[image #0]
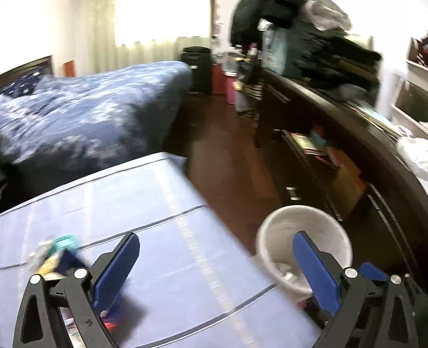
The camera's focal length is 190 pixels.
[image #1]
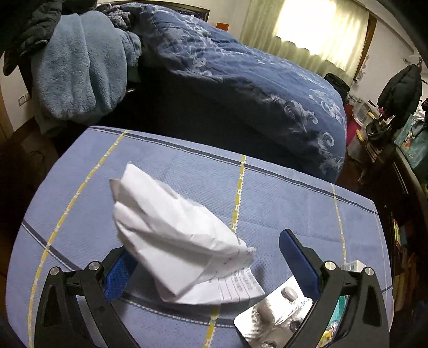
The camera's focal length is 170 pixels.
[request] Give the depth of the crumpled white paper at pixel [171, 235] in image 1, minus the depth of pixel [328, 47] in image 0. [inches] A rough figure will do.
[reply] -14 in
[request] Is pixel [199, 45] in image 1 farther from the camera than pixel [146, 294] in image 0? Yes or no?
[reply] yes
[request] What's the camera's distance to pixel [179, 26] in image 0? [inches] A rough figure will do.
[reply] 84 in
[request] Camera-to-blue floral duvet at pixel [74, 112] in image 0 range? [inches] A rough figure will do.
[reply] 20 in
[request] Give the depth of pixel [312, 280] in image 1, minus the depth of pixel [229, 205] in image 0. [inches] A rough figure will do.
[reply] -37 in
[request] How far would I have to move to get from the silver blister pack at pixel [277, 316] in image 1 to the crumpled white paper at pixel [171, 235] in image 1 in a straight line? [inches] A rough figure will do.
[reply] 4 in
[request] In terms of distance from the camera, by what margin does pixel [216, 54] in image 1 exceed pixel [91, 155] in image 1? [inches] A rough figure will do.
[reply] 8 in
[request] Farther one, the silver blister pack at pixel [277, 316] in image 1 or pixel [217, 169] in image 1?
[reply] pixel [217, 169] in image 1
